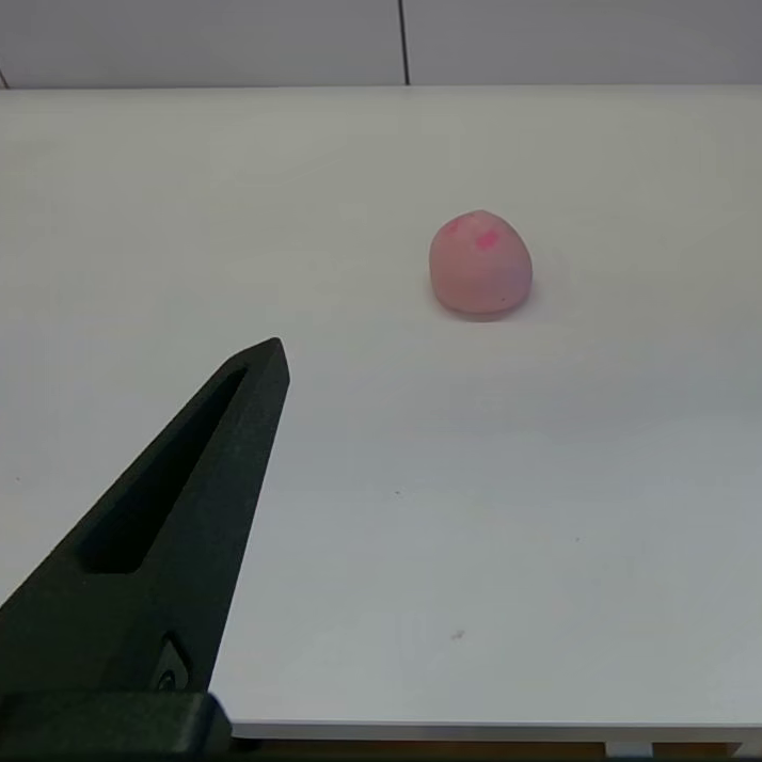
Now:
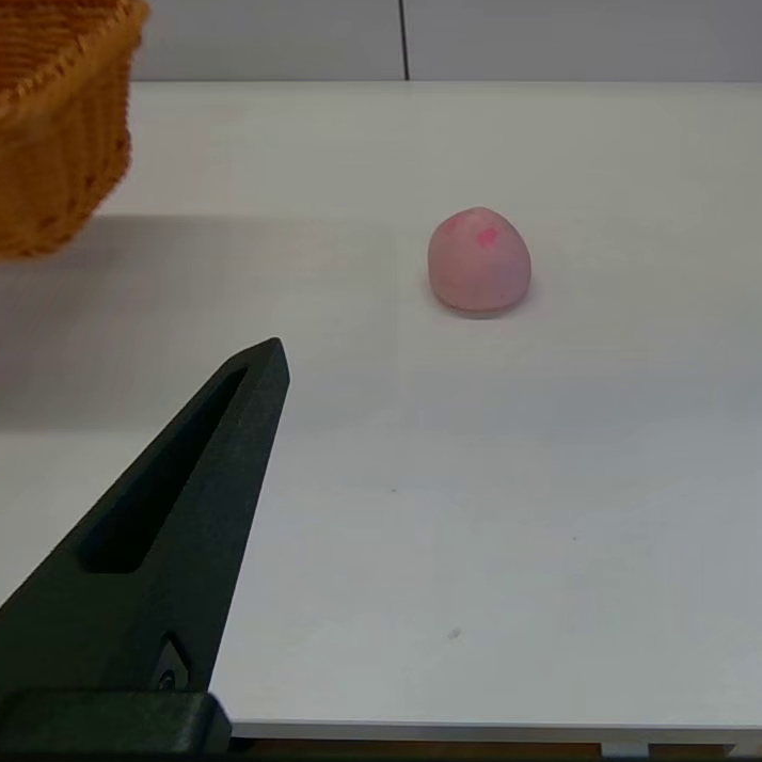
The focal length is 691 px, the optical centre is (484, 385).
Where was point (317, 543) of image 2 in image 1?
[321, 546]
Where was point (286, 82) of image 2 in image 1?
[287, 87]
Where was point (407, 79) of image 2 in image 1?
[407, 83]
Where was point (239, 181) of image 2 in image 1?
[241, 186]
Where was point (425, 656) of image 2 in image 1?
[429, 657]
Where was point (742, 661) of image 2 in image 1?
[744, 660]
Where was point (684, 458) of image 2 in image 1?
[686, 458]
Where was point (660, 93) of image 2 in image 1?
[659, 95]
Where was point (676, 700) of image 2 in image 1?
[679, 700]
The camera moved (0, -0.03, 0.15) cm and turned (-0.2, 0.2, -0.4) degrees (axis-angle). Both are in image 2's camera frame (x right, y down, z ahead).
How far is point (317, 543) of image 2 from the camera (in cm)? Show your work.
Same point in image 1: (321, 546)
Lens distortion: small
With the camera's turn undone = (321, 546) rotated by (0.2, -0.2, 0.4) degrees = (317, 542)
Shift in y = 542 − 543 = -1 px, too small to triangulate
Estimated depth ≈ 29.2 cm
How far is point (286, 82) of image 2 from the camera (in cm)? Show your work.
Same point in image 1: (287, 87)
Lens distortion: small
With the camera's turn undone = (287, 87) rotated by (0.2, -0.2, 0.4) degrees = (286, 82)
Shift in x = 286 − 286 = 0 px, too small to triangulate
Estimated depth ≈ 64.4 cm
